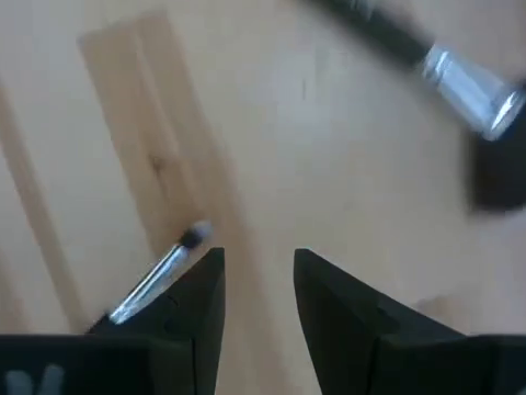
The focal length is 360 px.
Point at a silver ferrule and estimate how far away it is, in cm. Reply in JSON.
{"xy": [486, 100], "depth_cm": 14.7}
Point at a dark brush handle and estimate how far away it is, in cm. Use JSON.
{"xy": [381, 29], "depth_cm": 14.1}
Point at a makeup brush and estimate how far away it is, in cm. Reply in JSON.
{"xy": [517, 116], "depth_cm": 14.8}
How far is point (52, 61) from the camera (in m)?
0.14
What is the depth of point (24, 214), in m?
0.14
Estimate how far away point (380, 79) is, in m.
0.14
